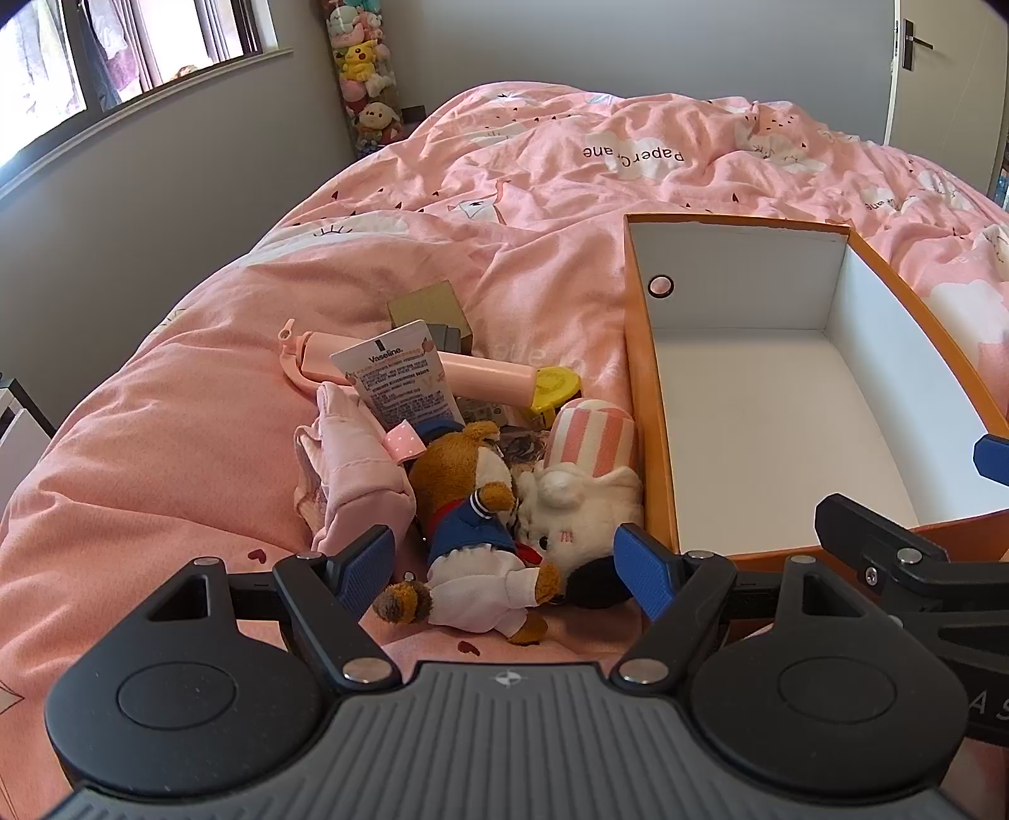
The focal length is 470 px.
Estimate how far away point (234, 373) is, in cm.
27.0
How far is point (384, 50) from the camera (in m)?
1.608
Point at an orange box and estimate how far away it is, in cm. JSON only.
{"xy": [793, 374], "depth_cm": 35.4}
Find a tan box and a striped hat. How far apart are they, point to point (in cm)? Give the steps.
Tan box: at (436, 303), depth ~ 39.1 cm
Striped hat: at (593, 434), depth ~ 25.7 cm
Difference across the image ~ 15.2 cm
Depth difference = 39.1 - 25.7 = 13.4 cm
Distance = sqrt(difference across the image**2 + depth difference**2) = sqrt(15.2**2 + 13.4**2) = 20.3 cm
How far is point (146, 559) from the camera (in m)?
0.160
